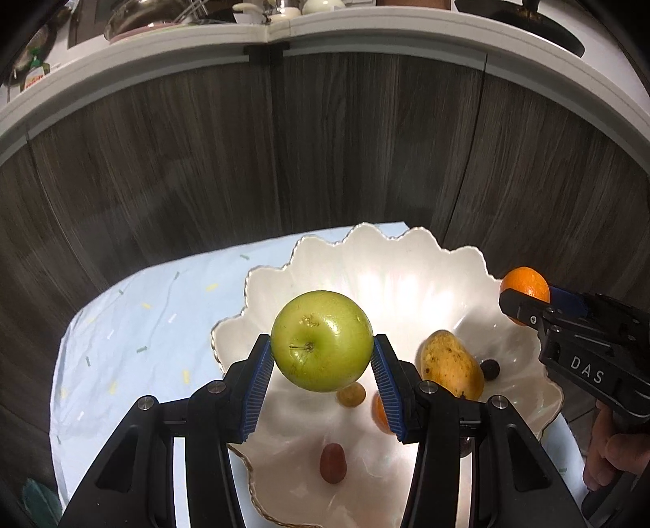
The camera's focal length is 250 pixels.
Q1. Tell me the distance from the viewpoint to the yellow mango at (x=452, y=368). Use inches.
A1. around 6.6 inches

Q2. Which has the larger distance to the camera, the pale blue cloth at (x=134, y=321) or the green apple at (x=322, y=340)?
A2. the pale blue cloth

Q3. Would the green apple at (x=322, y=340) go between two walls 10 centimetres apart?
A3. yes

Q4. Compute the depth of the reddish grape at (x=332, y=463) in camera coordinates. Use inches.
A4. around 5.4 inches

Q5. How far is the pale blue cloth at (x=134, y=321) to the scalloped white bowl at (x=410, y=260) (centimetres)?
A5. around 33.0 centimetres

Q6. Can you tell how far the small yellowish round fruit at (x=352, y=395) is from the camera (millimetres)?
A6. around 179 millimetres

